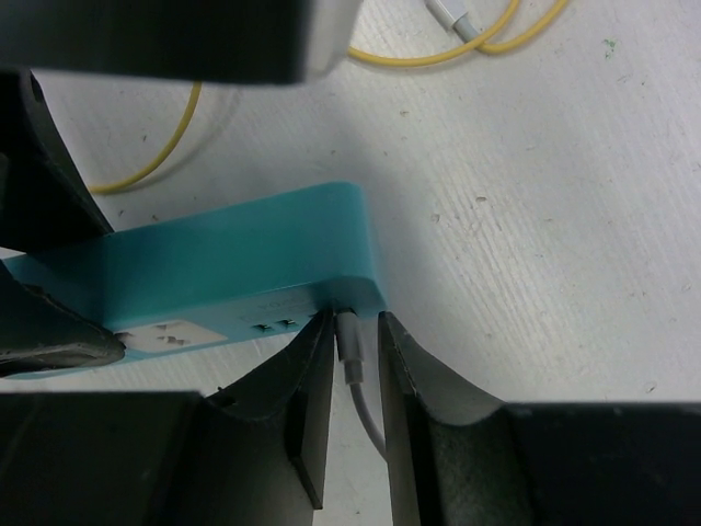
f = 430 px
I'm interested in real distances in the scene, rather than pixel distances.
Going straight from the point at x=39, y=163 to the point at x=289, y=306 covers 0.074 m.
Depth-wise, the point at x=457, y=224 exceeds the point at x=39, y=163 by 0.066 m.
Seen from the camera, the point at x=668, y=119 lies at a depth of 0.155 m.
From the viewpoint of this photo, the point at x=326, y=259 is 0.122 m away.
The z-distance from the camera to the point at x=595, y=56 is 0.155 m.
